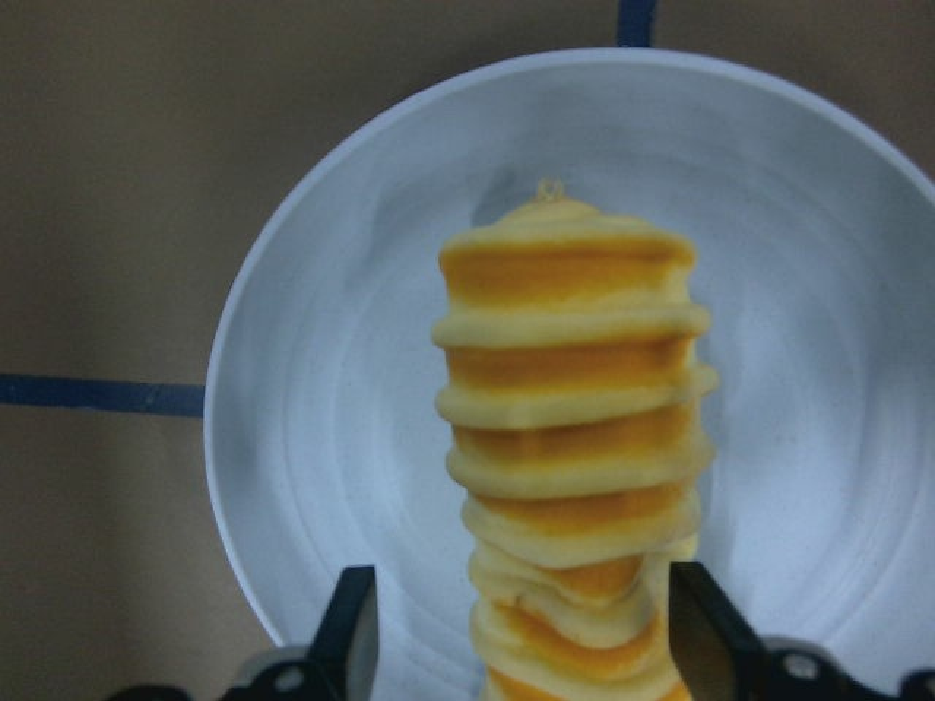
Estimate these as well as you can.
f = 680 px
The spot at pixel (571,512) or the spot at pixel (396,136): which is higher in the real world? The spot at pixel (571,512) is higher.
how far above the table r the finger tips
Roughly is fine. The drop is 43mm.
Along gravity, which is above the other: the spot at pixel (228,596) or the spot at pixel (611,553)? The spot at pixel (611,553) is higher.
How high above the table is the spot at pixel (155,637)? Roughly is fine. Its height is 0mm.
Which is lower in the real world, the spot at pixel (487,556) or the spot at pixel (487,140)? It's the spot at pixel (487,140).
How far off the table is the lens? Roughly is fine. It's 186mm up.
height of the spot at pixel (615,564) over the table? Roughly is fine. It's 47mm up.
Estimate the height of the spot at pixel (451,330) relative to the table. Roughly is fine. Its height is 37mm.
